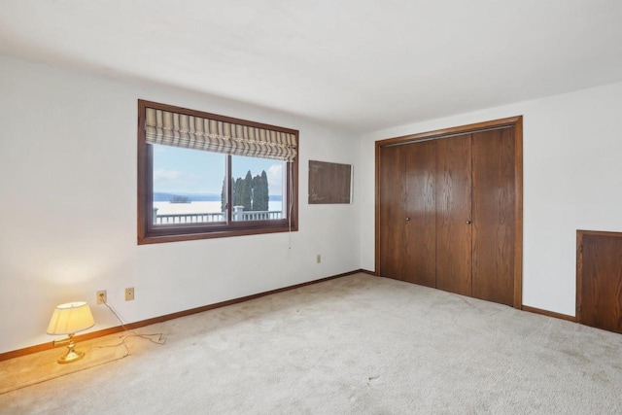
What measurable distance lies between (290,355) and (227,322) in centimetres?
89

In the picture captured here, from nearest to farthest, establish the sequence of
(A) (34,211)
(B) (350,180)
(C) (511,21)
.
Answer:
(C) (511,21) → (A) (34,211) → (B) (350,180)

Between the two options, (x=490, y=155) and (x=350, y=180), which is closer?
(x=490, y=155)

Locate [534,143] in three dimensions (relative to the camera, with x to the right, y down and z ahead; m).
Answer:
(2.31, -0.67, 3.30)

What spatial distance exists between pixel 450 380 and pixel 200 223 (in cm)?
266

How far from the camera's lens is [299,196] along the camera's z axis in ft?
13.9

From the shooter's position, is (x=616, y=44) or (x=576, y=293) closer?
(x=616, y=44)

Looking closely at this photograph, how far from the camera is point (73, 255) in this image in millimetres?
2588

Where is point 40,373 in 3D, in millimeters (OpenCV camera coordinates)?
(-1822, 1118, 2141)

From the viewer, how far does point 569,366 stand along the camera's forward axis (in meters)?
2.22

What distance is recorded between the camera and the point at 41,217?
245cm

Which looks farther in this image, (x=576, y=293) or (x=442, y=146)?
(x=442, y=146)

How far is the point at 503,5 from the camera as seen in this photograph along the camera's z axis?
1.71m

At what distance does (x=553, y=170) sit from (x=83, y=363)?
14.5 ft

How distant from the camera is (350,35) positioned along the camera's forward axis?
2016 mm

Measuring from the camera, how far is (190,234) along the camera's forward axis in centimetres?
326

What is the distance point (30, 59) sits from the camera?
7.79 feet

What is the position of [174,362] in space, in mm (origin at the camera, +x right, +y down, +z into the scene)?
(-983, 1112, 2289)

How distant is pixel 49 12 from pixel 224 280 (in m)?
2.59

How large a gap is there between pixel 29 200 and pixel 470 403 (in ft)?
10.9

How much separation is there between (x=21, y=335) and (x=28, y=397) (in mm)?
715

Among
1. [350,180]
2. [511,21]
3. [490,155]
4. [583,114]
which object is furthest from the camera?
[350,180]

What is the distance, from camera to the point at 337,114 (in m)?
3.85
